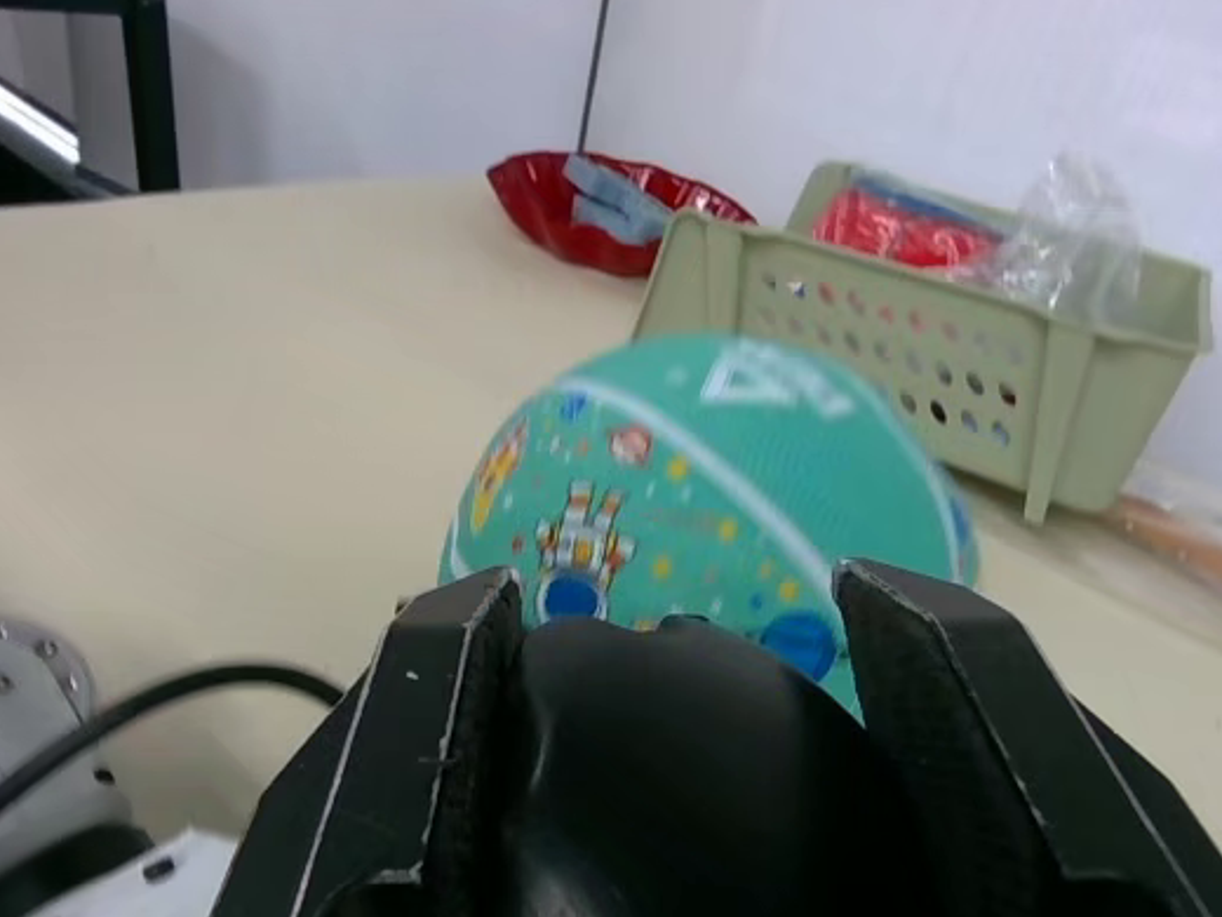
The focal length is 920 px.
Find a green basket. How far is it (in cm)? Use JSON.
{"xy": [1039, 403], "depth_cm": 47.9}
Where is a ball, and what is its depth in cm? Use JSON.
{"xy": [694, 476], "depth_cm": 23.2}
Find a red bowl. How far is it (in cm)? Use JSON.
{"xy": [532, 186], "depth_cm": 77.8}
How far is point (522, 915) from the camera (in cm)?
6.5
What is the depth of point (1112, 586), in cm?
47.7
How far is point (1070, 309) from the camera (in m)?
0.497
